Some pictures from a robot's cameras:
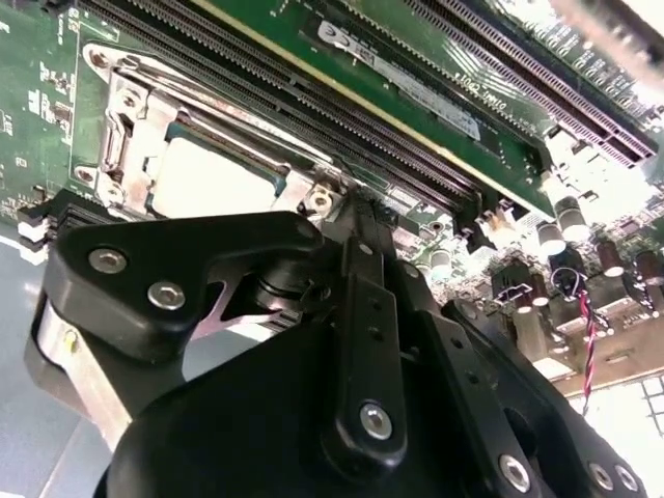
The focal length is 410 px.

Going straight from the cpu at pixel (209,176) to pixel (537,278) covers 13.4 cm.
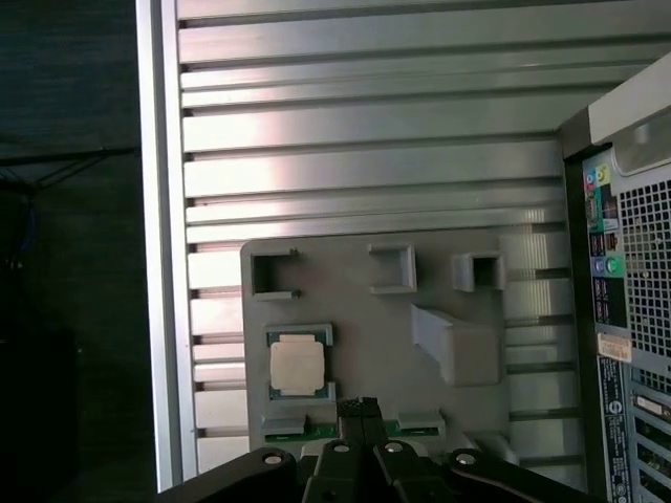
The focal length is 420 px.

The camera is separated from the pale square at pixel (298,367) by 33.4 cm.
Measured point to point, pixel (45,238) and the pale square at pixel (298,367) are 122.6 cm apart.
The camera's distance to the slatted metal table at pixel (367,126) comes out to 36.1 cm.
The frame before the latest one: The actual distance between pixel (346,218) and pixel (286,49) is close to 7.0 cm.
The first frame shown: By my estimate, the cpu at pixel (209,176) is 14.3 cm from the camera.
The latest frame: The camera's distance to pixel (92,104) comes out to 125.0 cm.
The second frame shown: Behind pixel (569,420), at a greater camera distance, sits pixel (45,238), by 87.6 cm.
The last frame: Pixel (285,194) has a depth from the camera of 36.1 cm.
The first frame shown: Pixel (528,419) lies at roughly 9.0 cm from the camera.
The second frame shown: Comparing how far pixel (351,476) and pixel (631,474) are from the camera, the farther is pixel (631,474).
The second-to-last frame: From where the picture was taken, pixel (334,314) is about 9.1 cm away.
